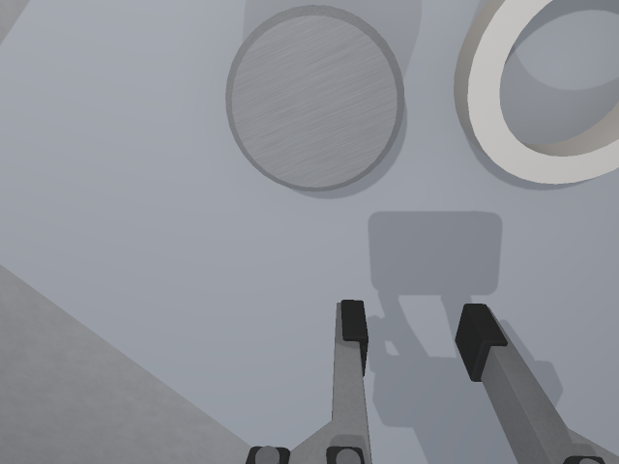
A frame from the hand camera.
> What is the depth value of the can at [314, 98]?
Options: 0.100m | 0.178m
0.178m
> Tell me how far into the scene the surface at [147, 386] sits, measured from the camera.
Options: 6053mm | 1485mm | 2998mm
1485mm
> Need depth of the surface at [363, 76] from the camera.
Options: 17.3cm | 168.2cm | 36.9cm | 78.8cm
17.3cm
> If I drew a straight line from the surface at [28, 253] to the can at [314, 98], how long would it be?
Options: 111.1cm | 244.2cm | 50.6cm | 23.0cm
23.0cm
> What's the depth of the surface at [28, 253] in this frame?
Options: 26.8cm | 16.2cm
26.8cm
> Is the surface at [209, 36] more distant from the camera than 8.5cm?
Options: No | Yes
Yes
